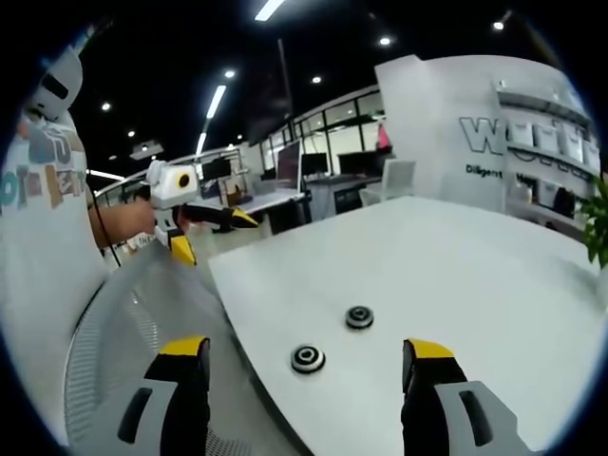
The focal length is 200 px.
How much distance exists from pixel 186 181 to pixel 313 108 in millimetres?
4406

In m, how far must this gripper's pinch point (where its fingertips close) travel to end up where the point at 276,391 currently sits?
0.14

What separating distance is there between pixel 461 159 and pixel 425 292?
7.479 feet

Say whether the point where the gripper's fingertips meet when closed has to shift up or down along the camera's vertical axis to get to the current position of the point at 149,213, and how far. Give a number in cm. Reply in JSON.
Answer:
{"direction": "up", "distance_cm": 10.9}

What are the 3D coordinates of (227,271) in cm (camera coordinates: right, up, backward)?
(-21.3, -7.9, -51.2)

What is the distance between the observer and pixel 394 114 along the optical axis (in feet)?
6.56

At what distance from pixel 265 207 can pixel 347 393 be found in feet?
2.28

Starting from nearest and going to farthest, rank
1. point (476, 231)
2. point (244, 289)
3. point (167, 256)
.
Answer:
point (167, 256) → point (244, 289) → point (476, 231)

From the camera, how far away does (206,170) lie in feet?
10.43

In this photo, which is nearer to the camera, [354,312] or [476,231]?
[354,312]

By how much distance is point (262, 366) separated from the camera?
232 mm

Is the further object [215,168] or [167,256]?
[215,168]

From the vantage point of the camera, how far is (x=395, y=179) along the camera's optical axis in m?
1.66

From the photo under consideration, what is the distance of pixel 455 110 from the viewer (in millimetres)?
1429

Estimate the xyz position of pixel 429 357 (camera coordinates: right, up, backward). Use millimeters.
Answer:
(61, -57, -73)

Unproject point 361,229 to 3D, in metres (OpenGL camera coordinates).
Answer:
(0.194, 0.044, -0.687)

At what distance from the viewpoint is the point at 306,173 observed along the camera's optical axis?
2.73 m

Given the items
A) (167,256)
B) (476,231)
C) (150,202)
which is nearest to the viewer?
(150,202)

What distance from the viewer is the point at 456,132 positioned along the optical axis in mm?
1549

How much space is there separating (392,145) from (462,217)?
1.94 metres

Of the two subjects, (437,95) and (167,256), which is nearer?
(167,256)

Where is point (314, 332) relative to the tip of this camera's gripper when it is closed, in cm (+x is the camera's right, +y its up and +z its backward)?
(0.9, -7.5, -15.9)

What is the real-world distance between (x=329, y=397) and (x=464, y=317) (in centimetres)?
24.5

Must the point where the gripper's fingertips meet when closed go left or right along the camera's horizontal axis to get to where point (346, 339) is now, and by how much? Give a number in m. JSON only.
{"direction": "right", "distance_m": 0.054}

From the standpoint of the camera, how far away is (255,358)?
0.24 meters

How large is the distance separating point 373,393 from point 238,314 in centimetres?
26.5

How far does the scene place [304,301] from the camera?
0.36 meters
